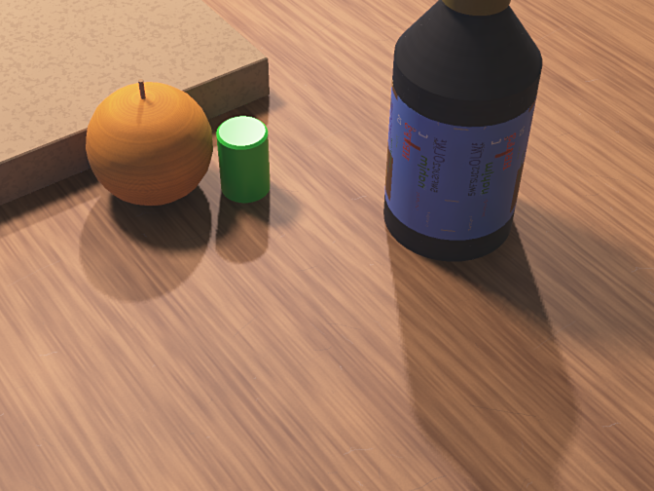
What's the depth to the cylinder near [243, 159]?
51 centimetres
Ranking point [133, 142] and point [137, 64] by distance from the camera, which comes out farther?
point [137, 64]
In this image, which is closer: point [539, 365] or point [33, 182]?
point [539, 365]
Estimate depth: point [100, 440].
43 centimetres
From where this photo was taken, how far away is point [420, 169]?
47 centimetres
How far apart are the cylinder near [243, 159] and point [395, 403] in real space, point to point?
15 centimetres
